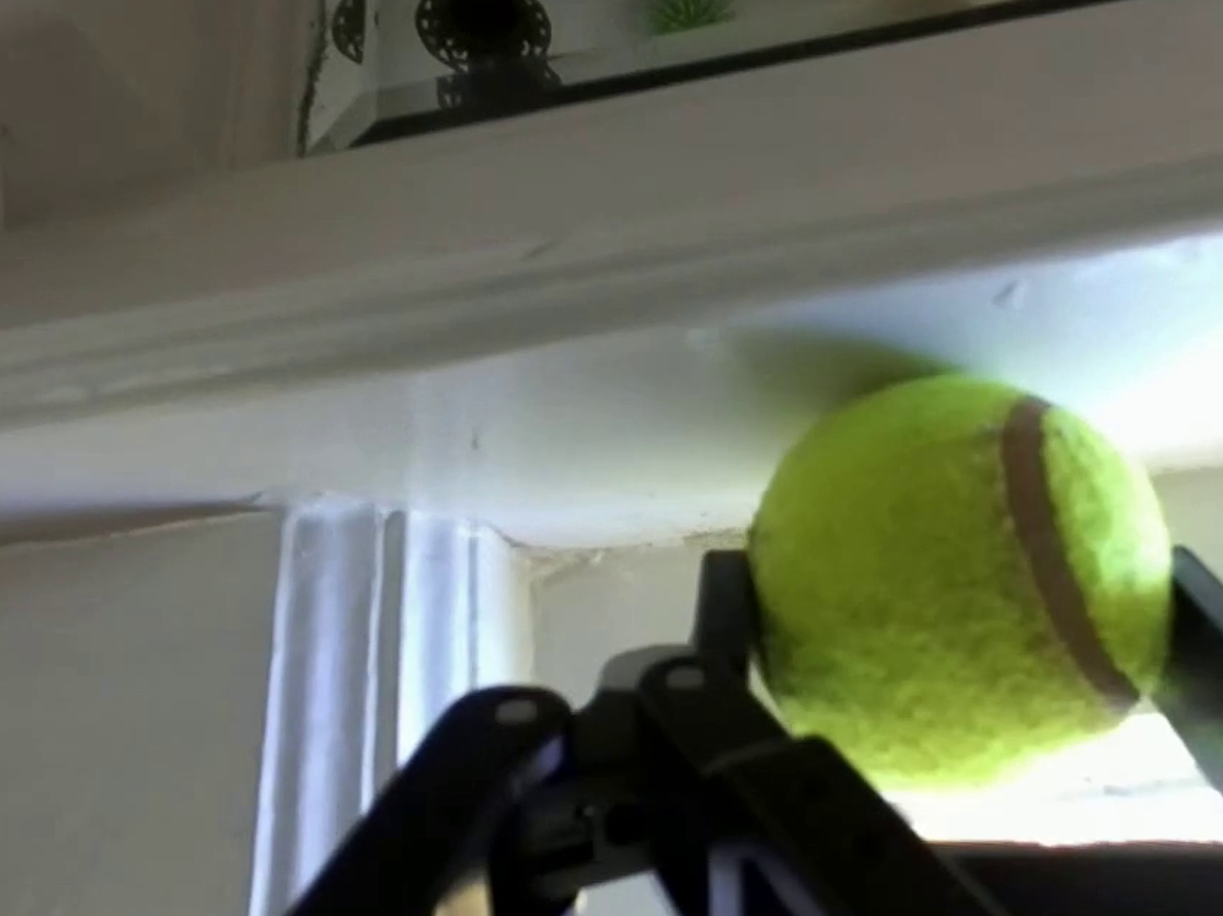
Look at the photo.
Q1. How wide should I open the fingers to get around the ball in metres?
A1. Roughly 0.058 m.

